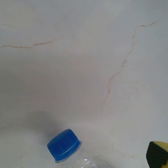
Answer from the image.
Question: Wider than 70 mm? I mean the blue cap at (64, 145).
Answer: No

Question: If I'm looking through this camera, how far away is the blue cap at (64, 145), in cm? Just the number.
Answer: 14.0

